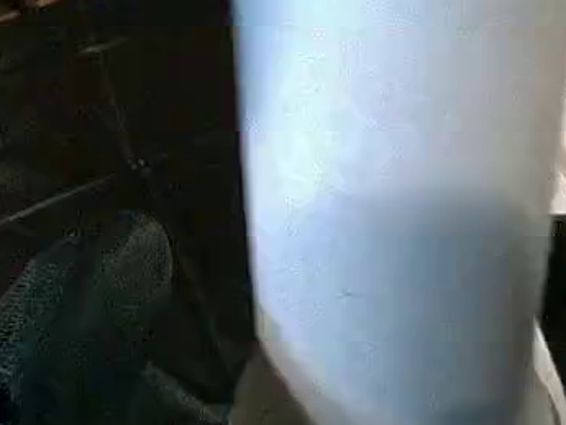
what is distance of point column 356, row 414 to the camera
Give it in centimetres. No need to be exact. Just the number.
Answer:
8
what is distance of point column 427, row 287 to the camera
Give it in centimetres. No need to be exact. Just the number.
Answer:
8
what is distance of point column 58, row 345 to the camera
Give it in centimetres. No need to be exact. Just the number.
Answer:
7
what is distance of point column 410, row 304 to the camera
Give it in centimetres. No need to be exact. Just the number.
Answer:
8
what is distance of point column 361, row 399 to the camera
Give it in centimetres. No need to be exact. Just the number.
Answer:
8
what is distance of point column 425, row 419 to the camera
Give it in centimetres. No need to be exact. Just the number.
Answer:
8
